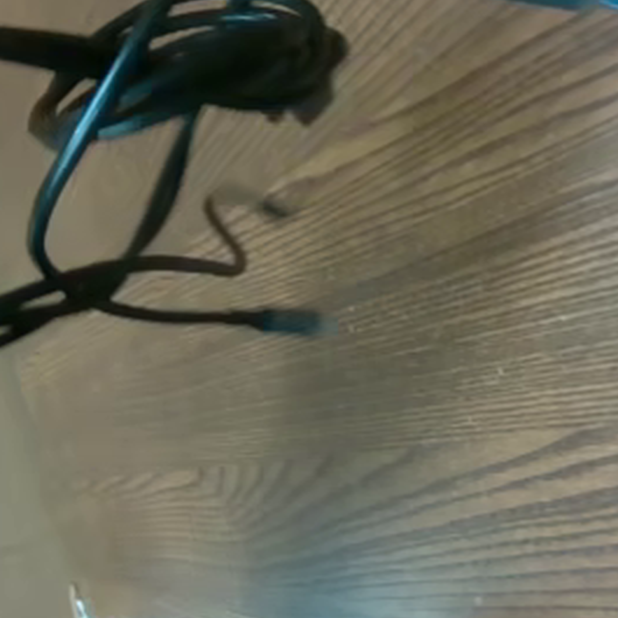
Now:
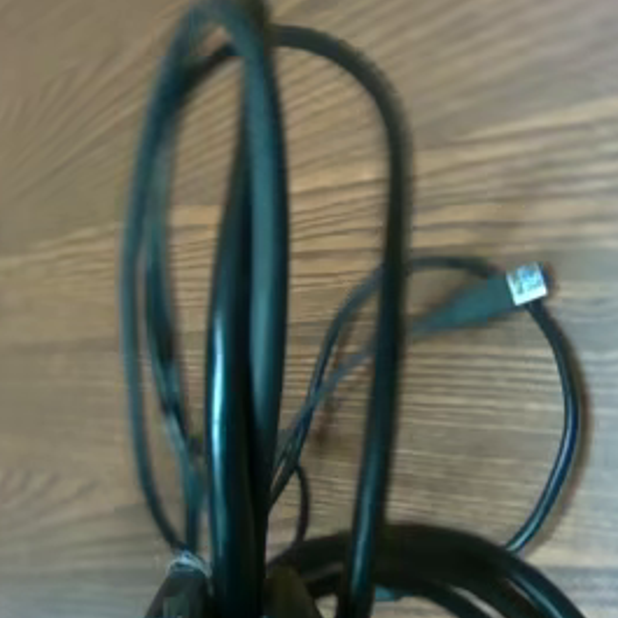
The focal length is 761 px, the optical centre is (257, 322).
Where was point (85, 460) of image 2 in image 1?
[312, 437]
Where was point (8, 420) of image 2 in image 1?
[224, 419]
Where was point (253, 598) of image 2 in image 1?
on the gripper
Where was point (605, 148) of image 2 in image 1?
out of view
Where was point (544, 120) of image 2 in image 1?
out of view
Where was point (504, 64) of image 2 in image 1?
out of view
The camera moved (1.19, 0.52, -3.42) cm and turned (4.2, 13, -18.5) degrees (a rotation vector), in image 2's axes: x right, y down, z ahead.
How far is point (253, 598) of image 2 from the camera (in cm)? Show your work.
In image 1: it moves with the camera, so can't triangulate
Depth by eye ≈ 8.3 cm
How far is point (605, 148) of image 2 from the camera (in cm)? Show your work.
In image 1: out of view, so can't triangulate
Depth by eye ≈ 27.3 cm
